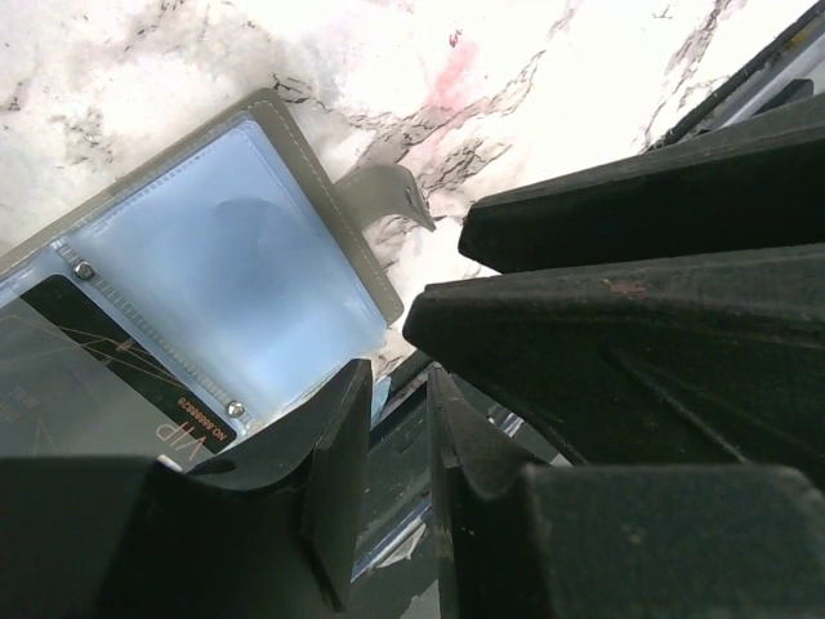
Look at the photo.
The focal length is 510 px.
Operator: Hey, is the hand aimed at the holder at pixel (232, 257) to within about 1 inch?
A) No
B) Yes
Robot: A) No
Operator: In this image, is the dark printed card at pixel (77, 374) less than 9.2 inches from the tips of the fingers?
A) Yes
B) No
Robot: A) Yes
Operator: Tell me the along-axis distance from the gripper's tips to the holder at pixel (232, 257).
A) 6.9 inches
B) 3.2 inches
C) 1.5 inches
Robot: C) 1.5 inches
